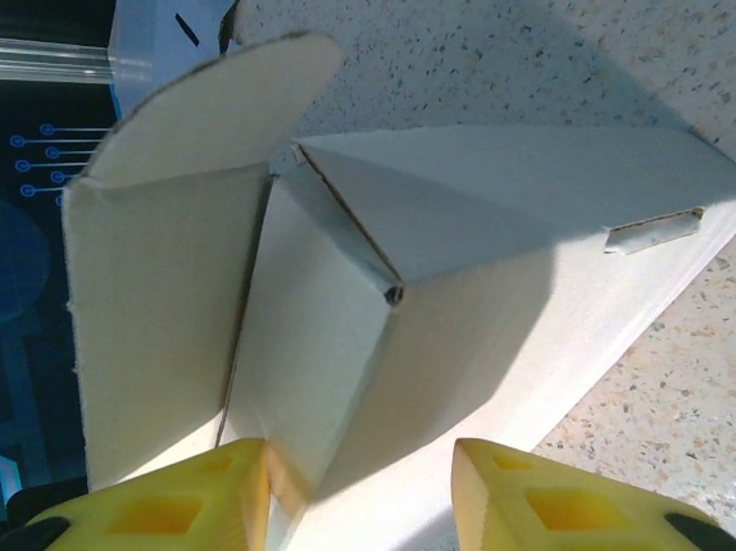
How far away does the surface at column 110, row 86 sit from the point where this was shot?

0.768 m

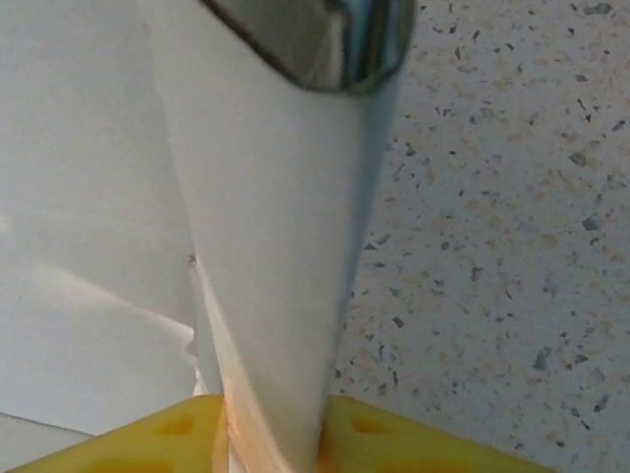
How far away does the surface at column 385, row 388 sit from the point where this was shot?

0.146 m

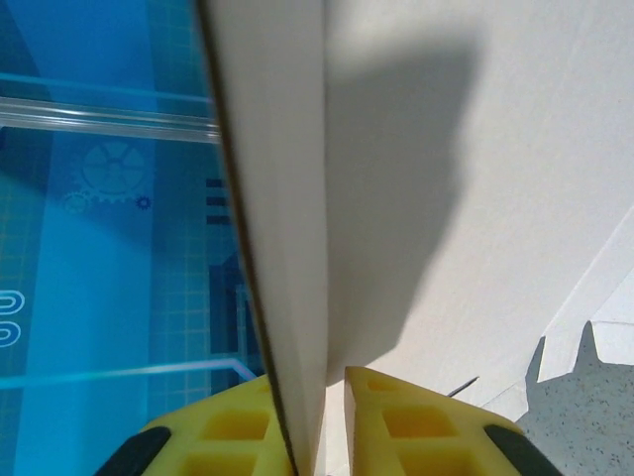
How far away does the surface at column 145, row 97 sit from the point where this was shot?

0.773 m

